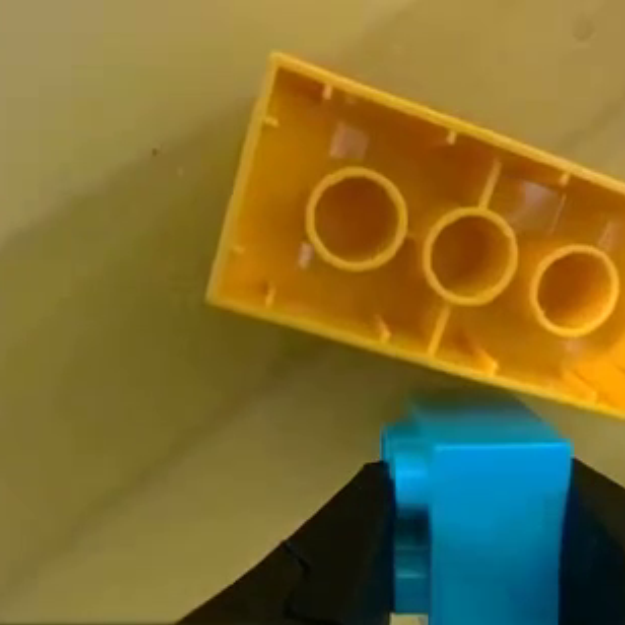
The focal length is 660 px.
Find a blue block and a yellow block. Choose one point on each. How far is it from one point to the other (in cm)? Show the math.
Blue block: pixel (473, 455), depth ≈ 8.7 cm
Yellow block: pixel (425, 242), depth ≈ 8.6 cm
Difference in the image plane ≈ 2.9 cm
Depth difference = 8.7 − 8.6 = 0.1 cm
Straight-line distance = √(difference in the image plane² + depth difference²) = √(2.9² + 0.1²) = 2.9 cm
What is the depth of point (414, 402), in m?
0.113
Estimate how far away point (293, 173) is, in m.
0.084
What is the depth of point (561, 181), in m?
0.086
